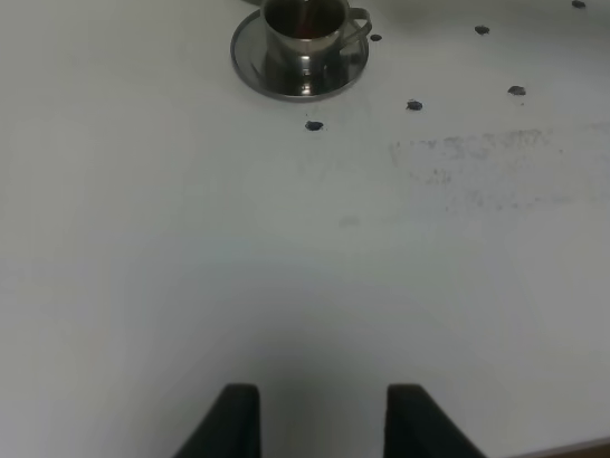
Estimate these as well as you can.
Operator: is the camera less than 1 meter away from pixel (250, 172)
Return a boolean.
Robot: true
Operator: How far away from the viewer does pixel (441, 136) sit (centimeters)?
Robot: Around 43.7 centimeters.
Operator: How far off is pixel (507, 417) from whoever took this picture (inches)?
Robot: Maybe 12.8 inches.
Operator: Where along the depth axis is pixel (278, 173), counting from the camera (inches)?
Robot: 16.4 inches, roughly.
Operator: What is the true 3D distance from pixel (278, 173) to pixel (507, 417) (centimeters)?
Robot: Close to 19.2 centimeters.
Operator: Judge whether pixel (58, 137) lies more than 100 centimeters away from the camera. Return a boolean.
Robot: false
